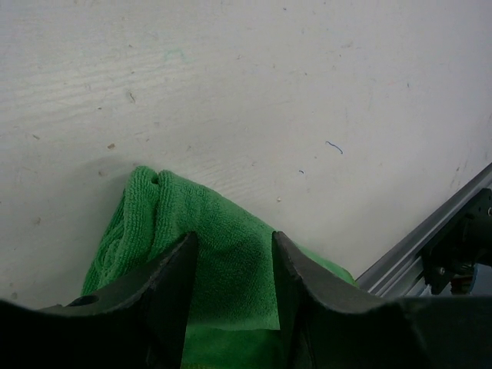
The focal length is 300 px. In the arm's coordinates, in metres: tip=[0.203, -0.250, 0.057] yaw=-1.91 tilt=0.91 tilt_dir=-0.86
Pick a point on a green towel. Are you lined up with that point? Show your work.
Green towel: pixel (231, 269)
Where the gripper would land if lowered straight down: (227, 233)
Offset right in the image ≈ 0.001 m
Offset up in the image ≈ -0.019 m
Image right, in the arm's axes = (cos(yaw), sin(yaw)) = (cos(-1.91), sin(-1.91)) = (-0.333, -0.943)
Image up, in the arm's axes = (-sin(yaw), cos(yaw)) = (0.943, -0.333)
Move = offset right × image right + offset up × image up = 0.001 × (-0.333, -0.943) + (-0.019) × (0.943, -0.333) = (-0.018, 0.005) m
New position = tip + move = (0.203, -0.250) + (-0.018, 0.005) = (0.185, -0.245) m
Distance to move = √((-0.018)² + 0.005²) = 0.019 m
Lined up (within 0.02 m)? 0.019 < 0.02, so yes
